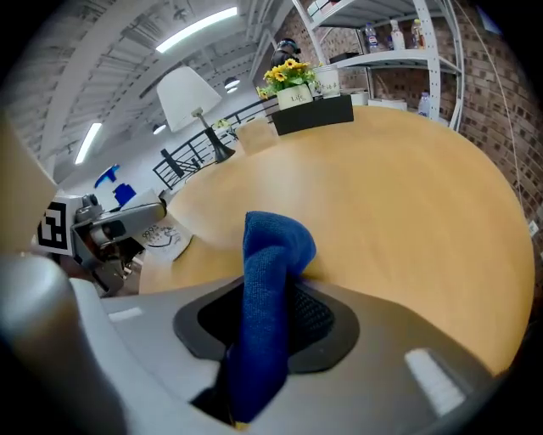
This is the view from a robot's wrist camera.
Q: depth of pixel x=372, y=161
In millimeters, please.
A: 163 millimetres
Q: How far is pixel x=332, y=224 to pixel x=323, y=141 (millimeters)?
A: 233 millimetres
Q: At which pixel can you see the cloth, and how far away, in millimeters?
A: x=269, y=281, 80 millimetres
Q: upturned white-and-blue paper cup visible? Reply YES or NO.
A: NO
